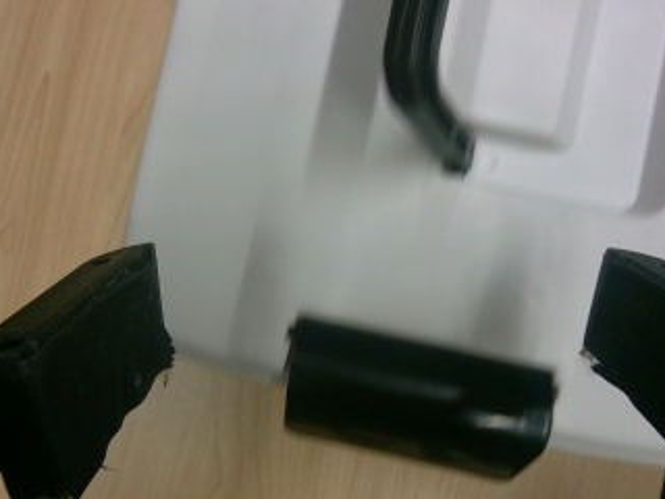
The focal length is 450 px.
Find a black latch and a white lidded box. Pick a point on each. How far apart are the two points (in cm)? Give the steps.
Black latch: pixel (418, 398), depth ≈ 11.4 cm
White lidded box: pixel (557, 240), depth ≈ 12.1 cm
Gap in the image plane ≈ 5.6 cm
Depth gap = 12.1 − 11.4 = 0.7 cm
Total distance = √(gap in the image plane² + depth gap²) = √(5.6² + 0.7²) = 5.6 cm
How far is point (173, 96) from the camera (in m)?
0.121
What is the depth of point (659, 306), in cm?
7.4
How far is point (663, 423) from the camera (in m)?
0.075
